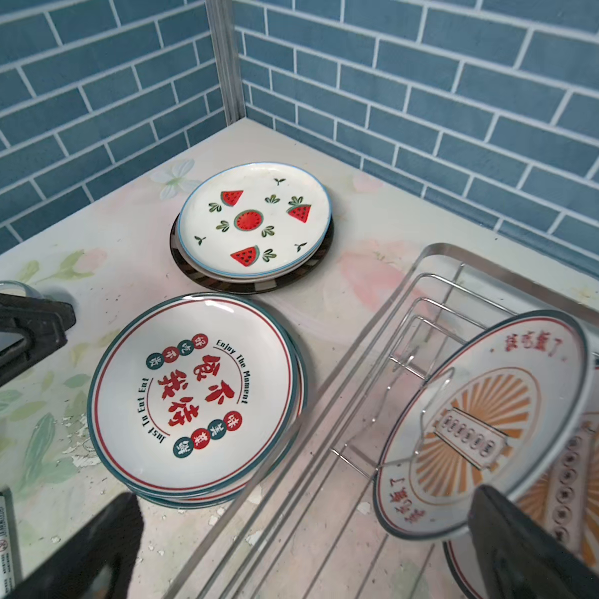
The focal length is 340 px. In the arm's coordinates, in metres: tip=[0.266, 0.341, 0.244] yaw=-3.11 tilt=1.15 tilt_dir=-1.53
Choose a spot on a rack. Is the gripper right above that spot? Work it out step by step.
Rack: pixel (307, 543)
Where the gripper would land: (303, 571)
Gap right in the image ≈ 0.004 m
Gap up in the image ≈ 0.018 m
Image right, in the arm's axes = (cos(yaw), sin(yaw)) = (cos(-3.11), sin(-3.11)) = (-1.000, -0.032)
Image up, in the arm's axes = (-sin(yaw), cos(yaw)) = (0.032, -1.000)
Move = gap right · image right + gap up · image up = 0.004 · (-1.000, -0.032) + 0.018 · (0.032, -1.000) = (-0.003, -0.018) m
Goal = tip + move = (0.266, 0.341) + (-0.003, -0.018) = (0.263, 0.323) m
Length of the move = √((-0.003)² + (-0.018)²) = 0.018 m
Lined up (within 0.02 m)? 0.018 < 0.02, so yes
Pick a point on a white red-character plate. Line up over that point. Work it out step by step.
White red-character plate: pixel (516, 379)
Where the gripper would land: (303, 571)
Gap right in the image ≈ 0.152 m
Gap up in the image ≈ 0.094 m
Image right, in the arm's axes = (cos(yaw), sin(yaw)) = (cos(-3.11), sin(-3.11)) = (-1.000, -0.032)
Image up, in the arm's axes = (-sin(yaw), cos(yaw)) = (0.032, -1.000)
Move = gap right · image right + gap up · image up = 0.152 · (-1.000, -0.032) + 0.094 · (0.032, -1.000) = (-0.149, -0.099) m
Goal = tip + move = (0.266, 0.341) + (-0.149, -0.099) = (0.117, 0.242) m
Length of the move = √((-0.149)² + (-0.099)²) = 0.179 m
Lined up before the move (within 0.02 m)? 0.179 ≥ 0.02, so no
